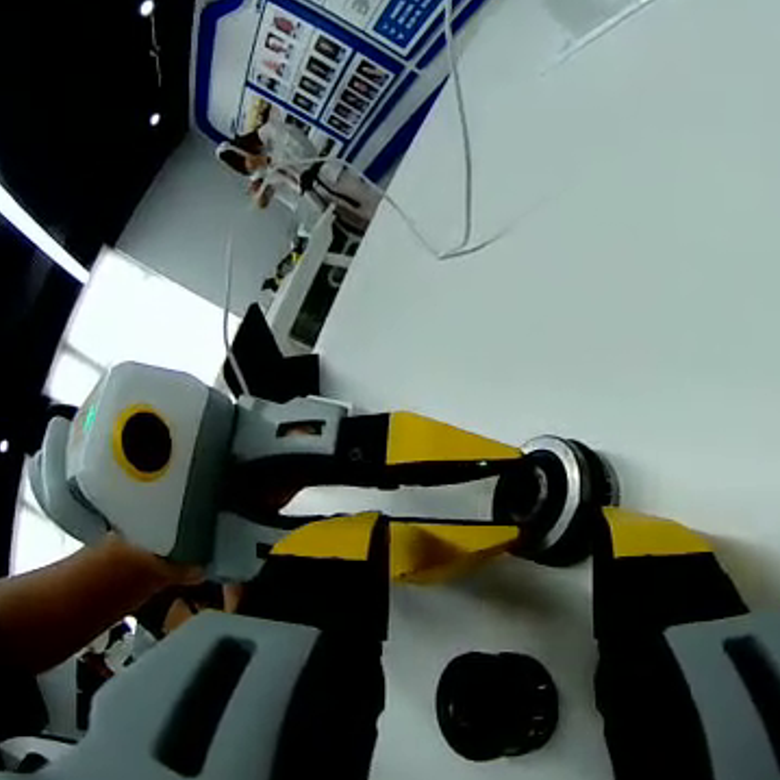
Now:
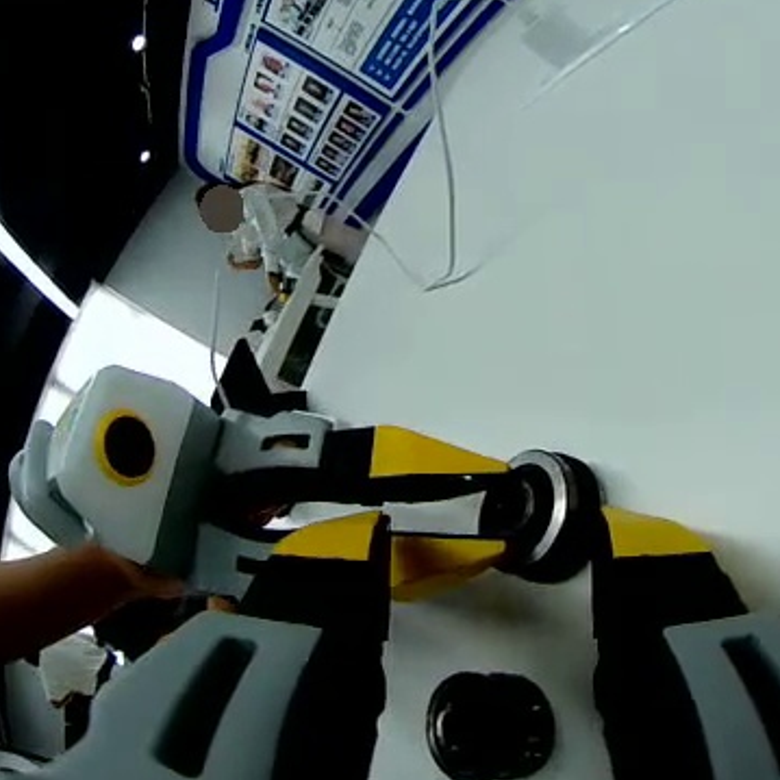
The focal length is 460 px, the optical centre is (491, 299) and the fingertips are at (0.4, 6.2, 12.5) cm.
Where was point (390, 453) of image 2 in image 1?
[404, 439]
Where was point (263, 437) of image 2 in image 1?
[279, 424]
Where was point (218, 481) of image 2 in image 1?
[235, 468]
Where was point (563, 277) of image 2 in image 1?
[582, 254]
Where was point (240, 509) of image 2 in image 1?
[259, 494]
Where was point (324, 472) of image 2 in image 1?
[340, 458]
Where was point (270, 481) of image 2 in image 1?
[287, 467]
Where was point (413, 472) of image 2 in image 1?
[428, 459]
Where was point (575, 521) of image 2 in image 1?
[587, 509]
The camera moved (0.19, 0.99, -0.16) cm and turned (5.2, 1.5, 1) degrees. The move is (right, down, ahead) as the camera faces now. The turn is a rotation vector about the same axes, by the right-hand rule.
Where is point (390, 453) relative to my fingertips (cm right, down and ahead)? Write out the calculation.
Match in image 1: (404, 439)
Lens distortion: small
Without the rotation = (404, 439) rotated by (-5.2, -1.5, -1) degrees = (391, 489)
Disparity in y = 489 - 453 = 36 px
Pixels from centre = 489 - 299 = 190 px
Depth = (focal length * move down - pixels from centre * move ahead) / disparity = (460 * 0.99 - 190 * (-0.16)) / 36 = (455.4 - (-30.4)) / 36 = 485.8 / 36 = 13.5 cm
Right of the camera ~ -3.1 cm
Down from the camera ~ 4.8 cm
Offset = (right, down, depth) - fingertips = (-3.1, 4.8, 13.5) - (0.4, 6.2, 12.5) = (-3.5, -1.4, 1.0) cm
Between the fingers? maybe
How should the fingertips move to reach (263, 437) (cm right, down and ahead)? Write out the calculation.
Match in image 1: (279, 424)
Lens distortion: too large to triangulate
Depth by eye ~ 16.1 cm
Right of the camera ~ -9.0 cm
Down from the camera ~ 5.5 cm
Offset = (right, down, depth) - fingertips = (-9.0, 5.5, 16.1) - (0.4, 6.2, 12.5) = (-9.4, -0.7, 3.6) cm
Between the fingers? no
